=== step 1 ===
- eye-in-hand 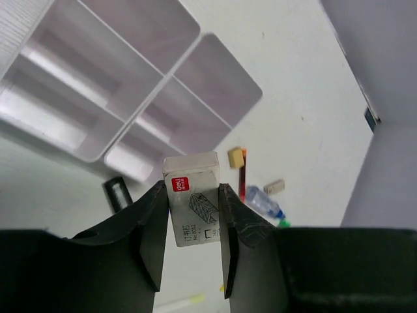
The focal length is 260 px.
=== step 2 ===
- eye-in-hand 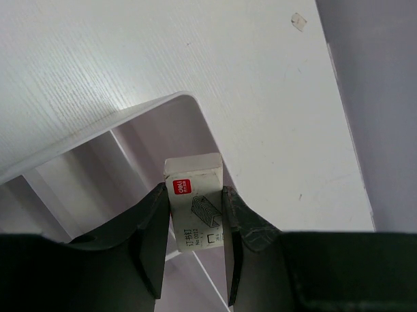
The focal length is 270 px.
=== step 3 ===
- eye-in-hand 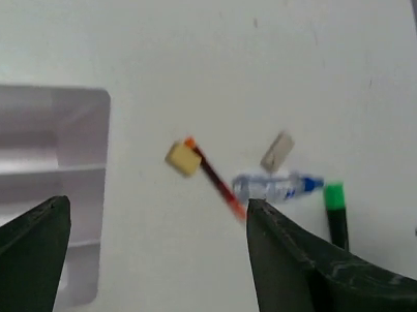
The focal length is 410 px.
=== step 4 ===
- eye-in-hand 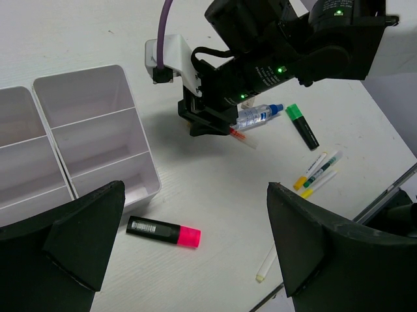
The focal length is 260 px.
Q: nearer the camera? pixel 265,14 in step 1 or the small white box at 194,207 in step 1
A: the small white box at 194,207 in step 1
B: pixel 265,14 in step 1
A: A
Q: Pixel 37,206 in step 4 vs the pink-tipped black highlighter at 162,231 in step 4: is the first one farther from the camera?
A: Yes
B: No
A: B
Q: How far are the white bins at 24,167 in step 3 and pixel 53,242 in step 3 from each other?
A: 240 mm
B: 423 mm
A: A
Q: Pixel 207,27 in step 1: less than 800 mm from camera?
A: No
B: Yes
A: B
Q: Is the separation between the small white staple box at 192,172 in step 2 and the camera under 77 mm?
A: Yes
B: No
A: B
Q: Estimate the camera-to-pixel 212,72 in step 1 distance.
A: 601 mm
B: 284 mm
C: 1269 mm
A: B
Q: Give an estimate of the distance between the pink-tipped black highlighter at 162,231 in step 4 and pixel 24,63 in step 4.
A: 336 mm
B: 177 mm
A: A
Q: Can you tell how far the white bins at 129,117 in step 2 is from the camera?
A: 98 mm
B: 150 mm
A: B
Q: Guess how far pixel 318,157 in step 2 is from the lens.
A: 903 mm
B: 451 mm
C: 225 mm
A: B
